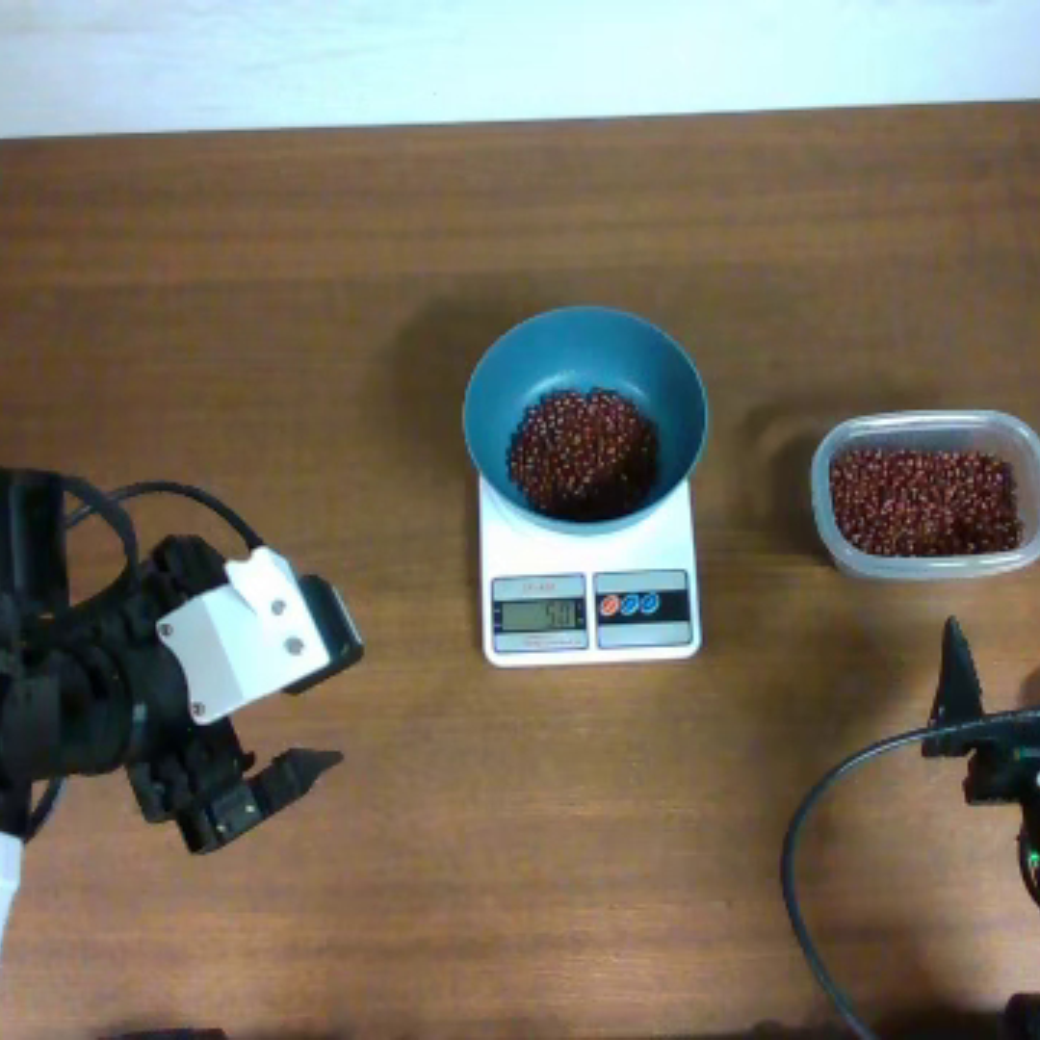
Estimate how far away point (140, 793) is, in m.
0.607
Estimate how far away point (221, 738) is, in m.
0.583
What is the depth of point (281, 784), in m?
0.600
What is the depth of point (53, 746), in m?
0.487
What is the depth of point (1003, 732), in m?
0.699
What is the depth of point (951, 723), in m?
0.703
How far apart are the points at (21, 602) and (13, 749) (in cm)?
8.5
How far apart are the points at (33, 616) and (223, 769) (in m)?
0.108
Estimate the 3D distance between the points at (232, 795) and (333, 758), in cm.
6.5
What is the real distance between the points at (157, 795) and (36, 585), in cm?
13.0
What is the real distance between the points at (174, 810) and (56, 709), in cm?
12.1
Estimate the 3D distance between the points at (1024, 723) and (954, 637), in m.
0.067
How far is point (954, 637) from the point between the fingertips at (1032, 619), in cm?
5.5
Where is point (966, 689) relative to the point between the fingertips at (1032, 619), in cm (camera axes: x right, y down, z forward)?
-5.4, 3.4, -4.9
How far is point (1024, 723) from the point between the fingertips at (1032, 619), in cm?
8.8
